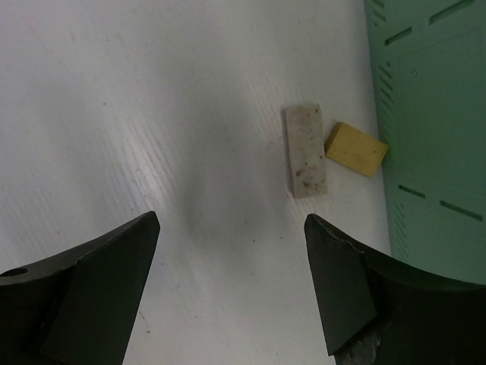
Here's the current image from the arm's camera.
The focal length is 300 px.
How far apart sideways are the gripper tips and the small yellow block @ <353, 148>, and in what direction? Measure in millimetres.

Right: 70 mm

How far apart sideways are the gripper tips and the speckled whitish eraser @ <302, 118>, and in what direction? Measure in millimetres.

Right: 40 mm

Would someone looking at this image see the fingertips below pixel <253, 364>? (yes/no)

No

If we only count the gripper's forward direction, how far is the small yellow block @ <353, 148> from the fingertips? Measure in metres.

0.045 m

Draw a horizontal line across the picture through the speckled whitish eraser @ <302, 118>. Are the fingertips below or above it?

Below

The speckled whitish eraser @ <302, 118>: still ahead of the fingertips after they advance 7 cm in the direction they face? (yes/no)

No

